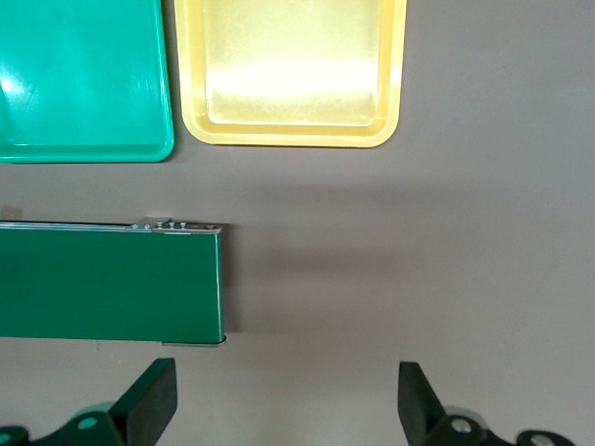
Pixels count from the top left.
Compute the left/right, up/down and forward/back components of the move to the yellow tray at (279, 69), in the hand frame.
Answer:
To get to the yellow tray: 3.1 centimetres to the left, 22.6 centimetres up and 33.6 centimetres forward.
